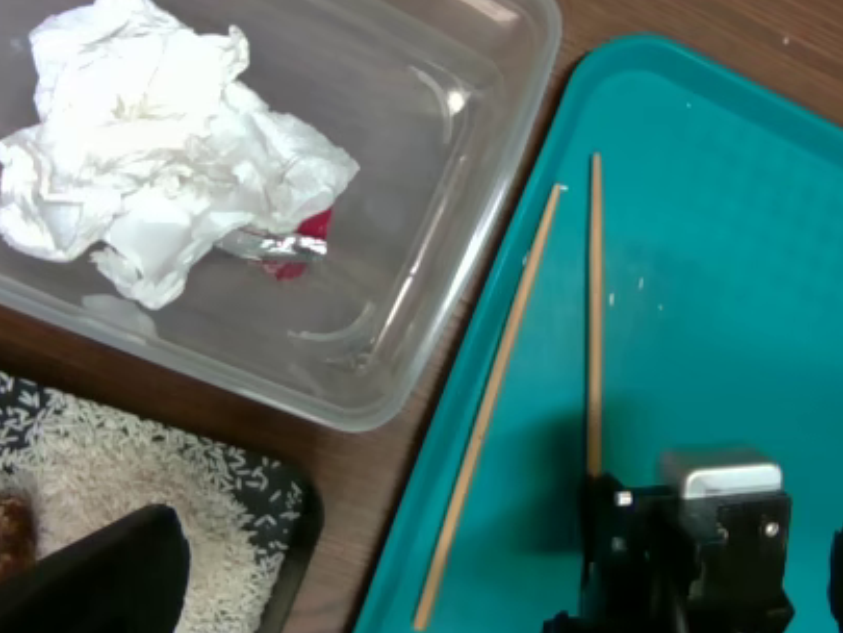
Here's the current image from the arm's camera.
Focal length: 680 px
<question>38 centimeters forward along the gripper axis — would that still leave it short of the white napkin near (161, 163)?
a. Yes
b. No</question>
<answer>b</answer>
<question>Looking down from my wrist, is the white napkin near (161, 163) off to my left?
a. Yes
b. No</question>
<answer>a</answer>
